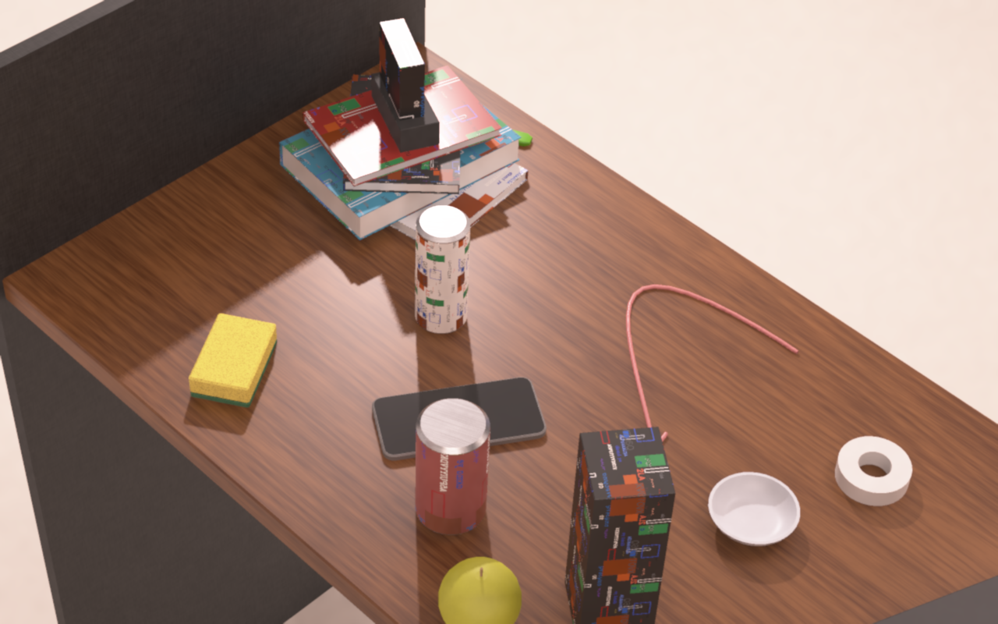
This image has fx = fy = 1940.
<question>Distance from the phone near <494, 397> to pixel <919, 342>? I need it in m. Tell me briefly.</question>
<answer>Roughly 1.55 metres in a straight line.</answer>
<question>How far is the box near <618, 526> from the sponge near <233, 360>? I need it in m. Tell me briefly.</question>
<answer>About 0.49 metres, straight-line.</answer>
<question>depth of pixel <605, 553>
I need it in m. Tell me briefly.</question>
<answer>Roughly 1.61 metres.</answer>
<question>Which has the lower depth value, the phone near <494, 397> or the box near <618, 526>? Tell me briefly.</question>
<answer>The box sits closer.</answer>
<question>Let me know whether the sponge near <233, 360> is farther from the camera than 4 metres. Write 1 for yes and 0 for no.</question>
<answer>0</answer>
